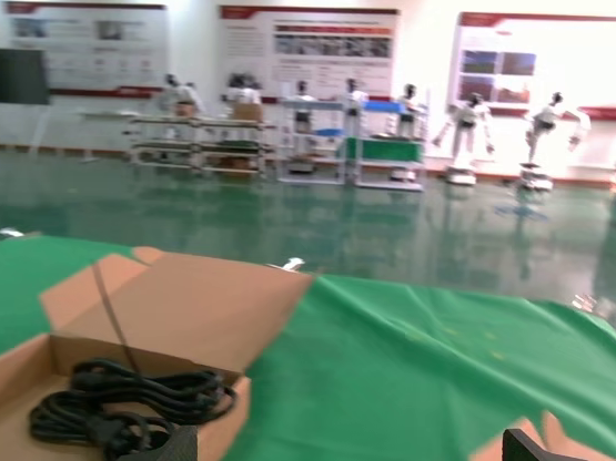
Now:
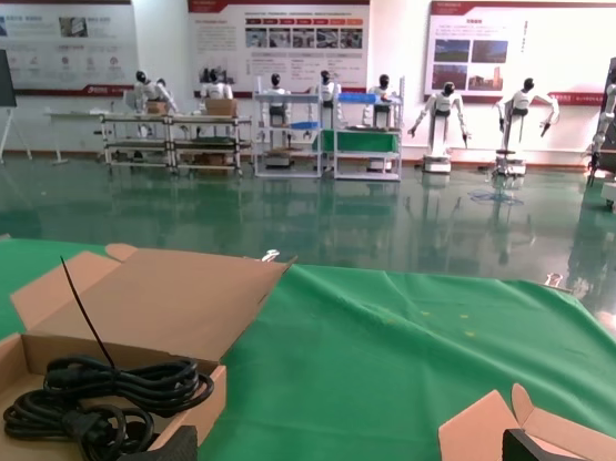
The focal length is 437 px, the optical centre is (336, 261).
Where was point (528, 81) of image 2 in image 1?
[556, 95]
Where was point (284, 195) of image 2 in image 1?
[306, 201]
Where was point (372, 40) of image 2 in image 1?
[399, 49]
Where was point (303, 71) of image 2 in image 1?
[329, 78]
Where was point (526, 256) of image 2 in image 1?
[549, 272]
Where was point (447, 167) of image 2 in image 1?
[471, 179]
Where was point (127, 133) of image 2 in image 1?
[154, 134]
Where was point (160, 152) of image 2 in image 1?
[186, 154]
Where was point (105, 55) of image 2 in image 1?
[138, 58]
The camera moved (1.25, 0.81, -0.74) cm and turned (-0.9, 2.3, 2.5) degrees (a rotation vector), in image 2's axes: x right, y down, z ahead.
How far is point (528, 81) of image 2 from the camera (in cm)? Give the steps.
Match in image 1: (556, 95)
Lens distortion: small
Corrected for the turn = (556, 95) rotated by (0.9, -2.3, -2.5) degrees = (528, 81)
Shift in x = 528 - 528 = 0 px, too small to triangulate
Depth by eye: about 448.5 cm
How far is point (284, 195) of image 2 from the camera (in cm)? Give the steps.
Match in image 1: (306, 201)
Lens distortion: small
Corrected for the turn = (306, 201) rotated by (0.9, -2.3, -2.5) degrees = (285, 196)
Shift in x = 285 - 284 = 1 px, too small to triangulate
Depth by eye: about 416.2 cm
